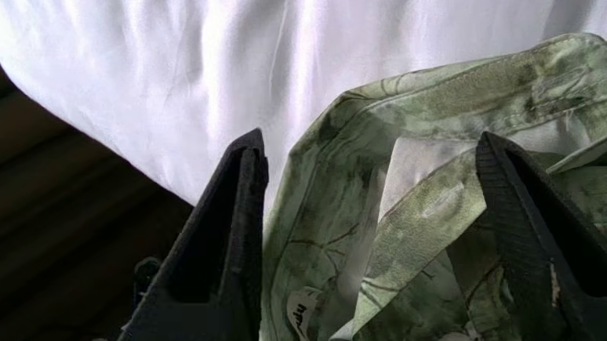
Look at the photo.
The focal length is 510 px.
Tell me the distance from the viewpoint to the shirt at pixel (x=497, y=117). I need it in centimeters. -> 16.1
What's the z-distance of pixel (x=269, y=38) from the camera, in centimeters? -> 27.7
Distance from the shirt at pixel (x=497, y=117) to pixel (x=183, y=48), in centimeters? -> 22.7
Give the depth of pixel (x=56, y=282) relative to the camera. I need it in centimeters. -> 142.9
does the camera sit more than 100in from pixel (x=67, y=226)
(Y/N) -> N
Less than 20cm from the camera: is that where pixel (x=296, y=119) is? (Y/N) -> N
